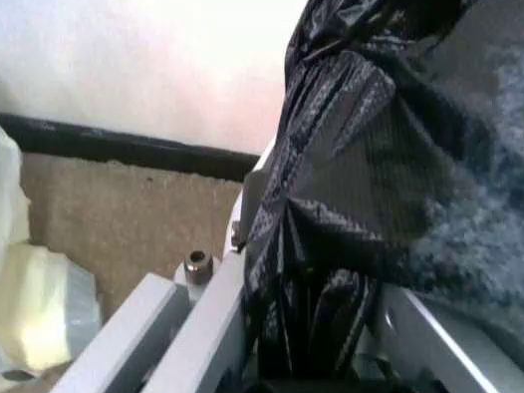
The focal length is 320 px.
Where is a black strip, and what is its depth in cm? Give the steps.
Pixel: (36, 135)
Edge pixels: (122, 161), (126, 134)
Size in pixels = sqrt((126 - 122)^2 + (161 - 134)^2) = 27 px
Physical size: about 3.9 cm
Distance = focal length * physical size / size in pixels = 320 * 3.9 / 27 = 46.2 cm
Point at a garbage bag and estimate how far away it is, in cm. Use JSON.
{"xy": [22, 307], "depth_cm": 33.6}
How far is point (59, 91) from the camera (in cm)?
40.9
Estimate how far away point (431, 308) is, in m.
0.068
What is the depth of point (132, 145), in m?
0.473
